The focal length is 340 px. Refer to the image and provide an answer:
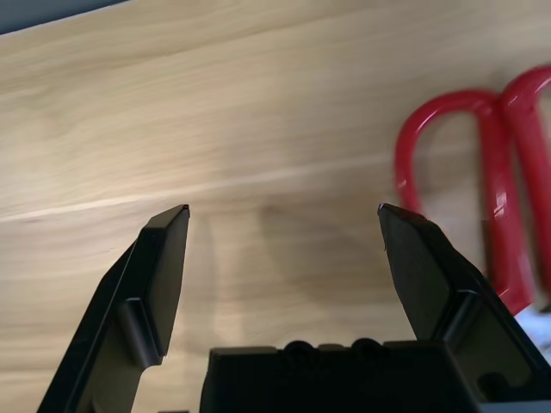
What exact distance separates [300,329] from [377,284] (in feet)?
0.132

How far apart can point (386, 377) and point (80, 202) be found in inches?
7.13

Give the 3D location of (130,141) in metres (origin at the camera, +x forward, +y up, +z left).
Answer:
(0.178, 0.036, 0.076)

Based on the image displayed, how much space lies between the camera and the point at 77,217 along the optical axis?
0.184m

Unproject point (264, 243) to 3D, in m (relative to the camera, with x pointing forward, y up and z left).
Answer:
(0.158, -0.016, 0.005)

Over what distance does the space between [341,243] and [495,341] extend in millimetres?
81

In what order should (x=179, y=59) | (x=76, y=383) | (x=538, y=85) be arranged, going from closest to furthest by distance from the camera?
1. (x=76, y=383)
2. (x=538, y=85)
3. (x=179, y=59)

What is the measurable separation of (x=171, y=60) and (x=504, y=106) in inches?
6.00

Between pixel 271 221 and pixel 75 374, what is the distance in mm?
103

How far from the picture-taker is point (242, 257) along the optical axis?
160mm

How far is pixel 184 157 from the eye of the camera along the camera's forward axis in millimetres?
170

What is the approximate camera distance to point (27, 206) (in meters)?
0.193

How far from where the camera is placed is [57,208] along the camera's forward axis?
188 millimetres

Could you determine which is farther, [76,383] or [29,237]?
[29,237]

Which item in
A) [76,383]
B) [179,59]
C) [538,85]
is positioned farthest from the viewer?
[179,59]

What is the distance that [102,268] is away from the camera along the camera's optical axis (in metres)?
0.178

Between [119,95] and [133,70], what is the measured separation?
1.5cm

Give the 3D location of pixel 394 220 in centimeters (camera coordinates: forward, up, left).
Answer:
(11.8, -0.4, -4.2)

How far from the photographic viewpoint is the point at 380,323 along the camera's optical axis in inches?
5.71

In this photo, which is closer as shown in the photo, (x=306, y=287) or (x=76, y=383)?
(x=76, y=383)

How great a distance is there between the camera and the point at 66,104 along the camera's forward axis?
0.622 feet

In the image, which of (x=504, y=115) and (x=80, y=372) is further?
(x=504, y=115)

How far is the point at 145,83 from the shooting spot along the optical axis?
0.177 meters
